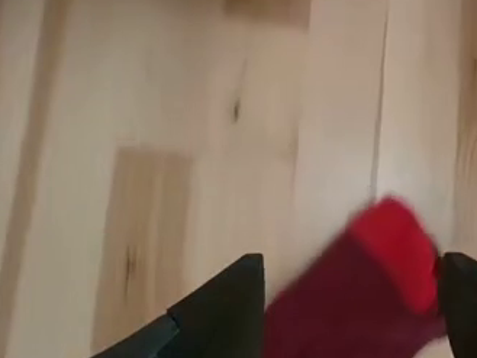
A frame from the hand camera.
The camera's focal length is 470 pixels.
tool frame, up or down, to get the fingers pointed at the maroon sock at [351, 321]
down
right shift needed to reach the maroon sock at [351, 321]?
yep
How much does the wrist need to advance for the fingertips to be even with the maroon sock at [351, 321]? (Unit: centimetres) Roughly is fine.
10
